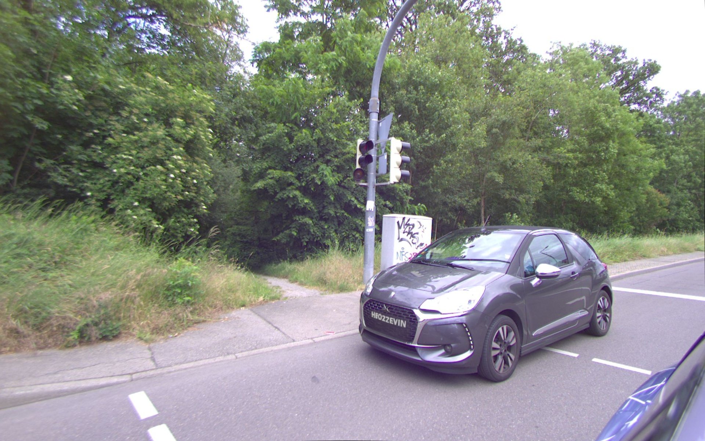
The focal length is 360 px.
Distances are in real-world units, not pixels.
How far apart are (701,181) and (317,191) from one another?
40.1 m

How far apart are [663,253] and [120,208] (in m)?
20.3

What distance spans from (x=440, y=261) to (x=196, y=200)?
5922 millimetres

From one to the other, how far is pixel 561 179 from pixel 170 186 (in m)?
26.0

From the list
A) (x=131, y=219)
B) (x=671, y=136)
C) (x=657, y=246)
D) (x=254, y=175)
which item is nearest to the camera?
(x=131, y=219)

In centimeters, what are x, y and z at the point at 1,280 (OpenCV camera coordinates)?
(-399, 71, 420)

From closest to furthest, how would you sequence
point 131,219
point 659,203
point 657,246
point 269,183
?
point 131,219
point 269,183
point 657,246
point 659,203

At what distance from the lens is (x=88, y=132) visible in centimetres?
756

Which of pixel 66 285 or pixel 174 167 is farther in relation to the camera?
pixel 174 167

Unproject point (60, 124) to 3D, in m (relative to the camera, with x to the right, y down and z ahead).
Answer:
(-6.10, -1.88, 7.73)

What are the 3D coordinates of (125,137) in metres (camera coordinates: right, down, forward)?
(-4.46, -1.52, 7.32)

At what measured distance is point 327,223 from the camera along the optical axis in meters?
11.8

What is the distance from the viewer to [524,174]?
16.8 metres

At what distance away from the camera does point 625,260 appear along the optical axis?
13191 mm

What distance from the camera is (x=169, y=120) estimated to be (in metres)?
7.77

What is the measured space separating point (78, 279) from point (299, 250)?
781 cm

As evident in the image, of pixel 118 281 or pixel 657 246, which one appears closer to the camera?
pixel 118 281

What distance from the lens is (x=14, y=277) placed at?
4.28m

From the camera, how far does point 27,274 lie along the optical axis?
4.33m

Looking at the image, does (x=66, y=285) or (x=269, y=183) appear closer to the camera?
(x=66, y=285)

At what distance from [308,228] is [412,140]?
471 centimetres

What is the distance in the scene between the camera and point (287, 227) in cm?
1288

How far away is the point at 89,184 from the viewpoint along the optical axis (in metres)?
7.32
